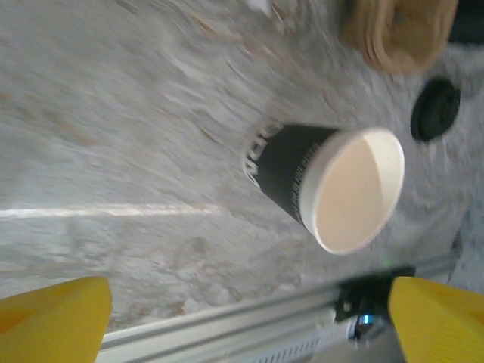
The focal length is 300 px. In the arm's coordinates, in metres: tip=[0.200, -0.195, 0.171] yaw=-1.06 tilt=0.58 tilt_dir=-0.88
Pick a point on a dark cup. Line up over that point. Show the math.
Dark cup: at (325, 185)
Where the gripper would land: (132, 167)
Offset right in the image ≈ 0.087 m
Offset up in the image ≈ 0.003 m
Image right, in the arm's axes = (cos(yaw), sin(yaw)) = (cos(-1.06), sin(-1.06)) = (0.489, -0.872)
Image up, in the arm's axes = (-sin(yaw), cos(yaw)) = (0.872, 0.489)
Move = offset right × image right + offset up × image up = 0.087 × (0.489, -0.872) + 0.003 × (0.872, 0.489) = (0.045, -0.074) m
Target = tip + move = (0.200, -0.195) + (0.045, -0.074) = (0.245, -0.269) m
Length of the move = √(0.045² + (-0.074)²) = 0.087 m
Lined up already (within 0.02 m)? 0.087 ≥ 0.02, so no
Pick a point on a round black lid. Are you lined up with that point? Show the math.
Round black lid: at (436, 108)
Where the gripper would land: (132, 167)
Offset right in the image ≈ 0.376 m
Offset up in the image ≈ 0.023 m
Image right, in the arm's axes = (cos(yaw), sin(yaw)) = (cos(-1.06), sin(-1.06)) = (0.489, -0.872)
Image up, in the arm's axes = (-sin(yaw), cos(yaw)) = (0.872, 0.489)
Move = offset right × image right + offset up × image up = 0.376 × (0.489, -0.872) + 0.023 × (0.872, 0.489) = (0.204, -0.317) m
Target = tip + move = (0.200, -0.195) + (0.204, -0.317) = (0.404, -0.512) m
Length of the move = √(0.204² + (-0.317)²) = 0.377 m
Lined up (within 0.02 m)? 0.377 ≥ 0.02, so no
